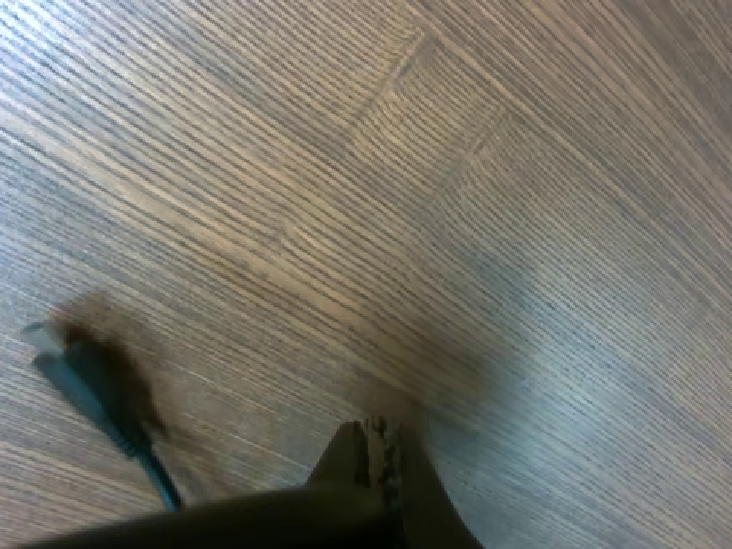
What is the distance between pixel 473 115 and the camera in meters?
0.164

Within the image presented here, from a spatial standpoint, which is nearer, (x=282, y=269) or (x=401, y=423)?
(x=282, y=269)

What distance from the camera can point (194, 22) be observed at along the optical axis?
0.139 metres

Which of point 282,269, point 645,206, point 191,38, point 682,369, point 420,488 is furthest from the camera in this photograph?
point 682,369

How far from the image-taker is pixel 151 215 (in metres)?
0.151

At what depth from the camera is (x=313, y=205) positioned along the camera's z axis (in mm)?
161

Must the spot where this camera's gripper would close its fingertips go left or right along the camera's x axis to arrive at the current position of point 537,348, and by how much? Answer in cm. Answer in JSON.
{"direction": "right", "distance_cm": 6.7}

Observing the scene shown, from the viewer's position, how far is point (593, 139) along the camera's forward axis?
0.176m

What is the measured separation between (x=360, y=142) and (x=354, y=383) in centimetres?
8.6

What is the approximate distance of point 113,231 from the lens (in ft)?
0.492

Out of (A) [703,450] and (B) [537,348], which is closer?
(B) [537,348]

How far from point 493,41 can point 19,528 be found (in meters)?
0.228

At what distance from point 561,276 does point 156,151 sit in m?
0.149

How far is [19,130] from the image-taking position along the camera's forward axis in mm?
137

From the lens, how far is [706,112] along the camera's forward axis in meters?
0.183

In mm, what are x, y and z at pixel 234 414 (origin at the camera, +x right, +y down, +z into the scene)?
(-47, 49, 176)

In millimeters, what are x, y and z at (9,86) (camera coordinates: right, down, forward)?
(-95, -50, 134)

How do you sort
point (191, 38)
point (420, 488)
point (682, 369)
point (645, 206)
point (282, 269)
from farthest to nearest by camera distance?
point (682, 369)
point (645, 206)
point (282, 269)
point (191, 38)
point (420, 488)

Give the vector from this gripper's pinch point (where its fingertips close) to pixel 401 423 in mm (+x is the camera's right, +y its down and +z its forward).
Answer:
(12, 24, 98)

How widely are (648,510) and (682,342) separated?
9.2 centimetres

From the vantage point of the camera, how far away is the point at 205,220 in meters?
0.155

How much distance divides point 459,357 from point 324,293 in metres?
0.060

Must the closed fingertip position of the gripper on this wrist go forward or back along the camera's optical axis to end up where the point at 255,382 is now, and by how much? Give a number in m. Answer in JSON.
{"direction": "forward", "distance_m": 0.079}

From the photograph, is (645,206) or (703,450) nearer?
(645,206)

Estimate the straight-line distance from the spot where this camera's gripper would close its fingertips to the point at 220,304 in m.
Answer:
0.087

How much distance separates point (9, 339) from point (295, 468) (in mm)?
104

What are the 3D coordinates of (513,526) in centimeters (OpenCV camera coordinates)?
(6.7, 11.6, 22.3)
